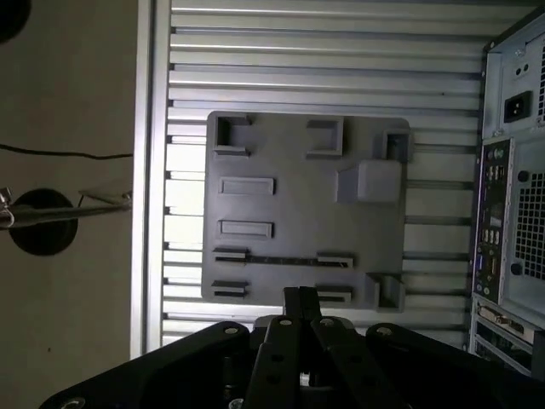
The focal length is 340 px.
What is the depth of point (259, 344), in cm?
11.1
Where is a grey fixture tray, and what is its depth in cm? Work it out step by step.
Location: (305, 189)
Edge pixels: (205, 206), (403, 214)
Size in pixels = √((403 - 205)² + (214 - 206)²) = 198 px
Actual size ≈ 21.3 cm
Depth = focal length · actual size / size in pixels = 340 · 21.3 / 198 = 36.6 cm
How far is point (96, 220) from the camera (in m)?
1.132
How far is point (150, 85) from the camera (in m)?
0.370
